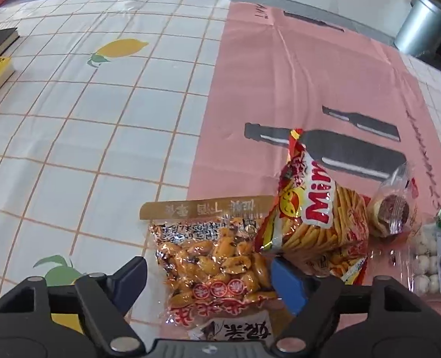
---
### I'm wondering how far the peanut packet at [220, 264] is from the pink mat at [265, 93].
17.6 cm.

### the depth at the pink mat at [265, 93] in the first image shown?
26.2 cm.

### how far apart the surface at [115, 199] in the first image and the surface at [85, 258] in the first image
4.6 cm.

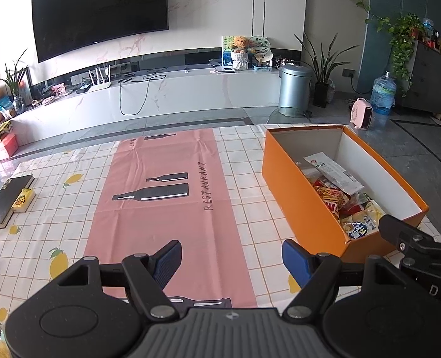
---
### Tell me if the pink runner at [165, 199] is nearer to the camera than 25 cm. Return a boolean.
False

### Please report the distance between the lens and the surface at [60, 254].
36.0 cm.

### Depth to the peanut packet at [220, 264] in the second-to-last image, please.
15.0 cm.

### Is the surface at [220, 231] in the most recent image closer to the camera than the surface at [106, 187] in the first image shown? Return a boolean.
False

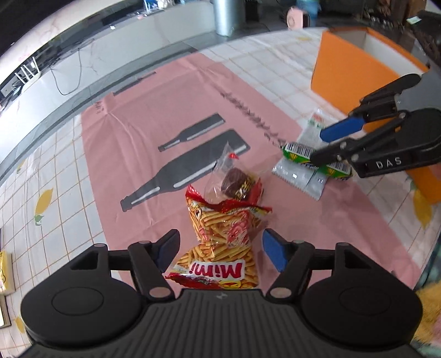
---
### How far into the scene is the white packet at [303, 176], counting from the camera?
22.3 cm.

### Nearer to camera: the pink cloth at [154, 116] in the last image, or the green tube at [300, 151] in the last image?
The green tube.

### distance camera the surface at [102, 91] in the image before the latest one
157.2 cm.

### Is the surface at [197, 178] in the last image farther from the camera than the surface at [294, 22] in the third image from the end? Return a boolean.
False

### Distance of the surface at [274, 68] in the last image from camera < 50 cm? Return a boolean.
True

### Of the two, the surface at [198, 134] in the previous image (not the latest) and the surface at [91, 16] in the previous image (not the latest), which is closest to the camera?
The surface at [198, 134] in the previous image (not the latest).

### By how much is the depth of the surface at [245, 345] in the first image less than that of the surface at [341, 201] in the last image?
15.3 cm.

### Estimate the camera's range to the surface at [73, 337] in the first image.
5.4 cm.

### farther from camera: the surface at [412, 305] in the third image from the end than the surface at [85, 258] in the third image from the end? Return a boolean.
False

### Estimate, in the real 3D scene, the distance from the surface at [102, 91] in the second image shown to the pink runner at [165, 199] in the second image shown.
154.9 cm.

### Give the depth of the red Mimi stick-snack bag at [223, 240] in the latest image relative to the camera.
15.6 cm.

